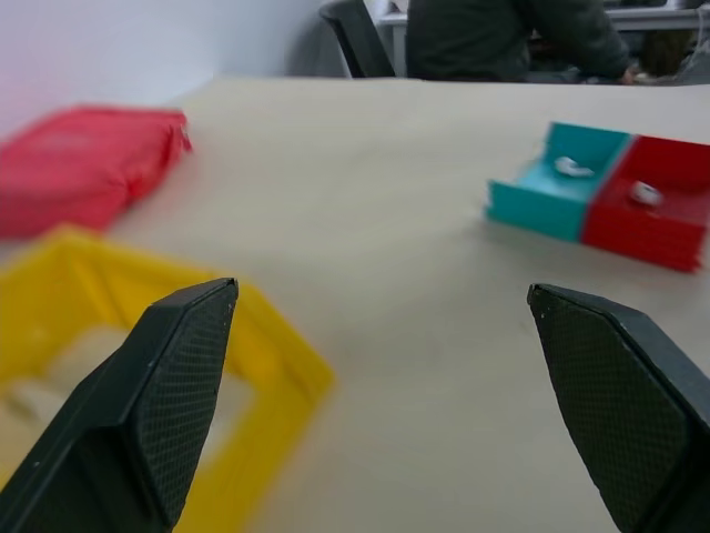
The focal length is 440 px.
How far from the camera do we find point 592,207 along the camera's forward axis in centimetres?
32.3

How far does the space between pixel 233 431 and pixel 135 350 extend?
0.466ft

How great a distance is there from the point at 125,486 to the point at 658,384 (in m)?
0.076

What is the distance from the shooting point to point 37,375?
0.922 feet

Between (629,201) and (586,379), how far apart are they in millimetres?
370

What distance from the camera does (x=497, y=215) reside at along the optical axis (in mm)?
379

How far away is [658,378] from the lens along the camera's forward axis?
0.062m

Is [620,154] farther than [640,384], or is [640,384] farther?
[620,154]

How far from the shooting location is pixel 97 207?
44.8 cm

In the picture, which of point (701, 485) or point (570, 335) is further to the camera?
point (570, 335)

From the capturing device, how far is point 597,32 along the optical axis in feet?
2.936

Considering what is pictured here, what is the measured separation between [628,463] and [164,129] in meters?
0.580

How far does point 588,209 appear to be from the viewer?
1.070 feet

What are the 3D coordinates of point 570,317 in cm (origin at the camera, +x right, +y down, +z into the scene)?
(4.3, 0.9, 8.6)

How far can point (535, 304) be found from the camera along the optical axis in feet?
0.336

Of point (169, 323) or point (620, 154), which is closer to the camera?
point (169, 323)

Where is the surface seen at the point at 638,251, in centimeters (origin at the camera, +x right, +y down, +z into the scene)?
(21.3, -1.4, 32.2)
